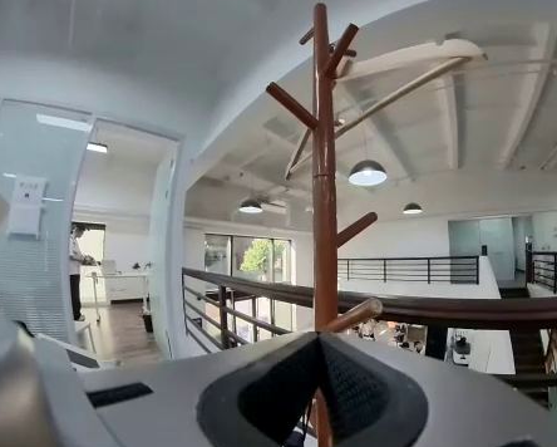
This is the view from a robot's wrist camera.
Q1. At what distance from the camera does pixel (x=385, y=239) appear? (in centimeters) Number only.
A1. 615.0

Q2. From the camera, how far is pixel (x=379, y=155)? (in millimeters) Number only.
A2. 4523

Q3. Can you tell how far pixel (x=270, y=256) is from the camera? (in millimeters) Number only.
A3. 7619

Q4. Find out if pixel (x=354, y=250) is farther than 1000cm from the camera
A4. No

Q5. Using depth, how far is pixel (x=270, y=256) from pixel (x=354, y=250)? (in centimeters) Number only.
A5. 339.9

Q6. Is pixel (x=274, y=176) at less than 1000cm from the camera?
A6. Yes

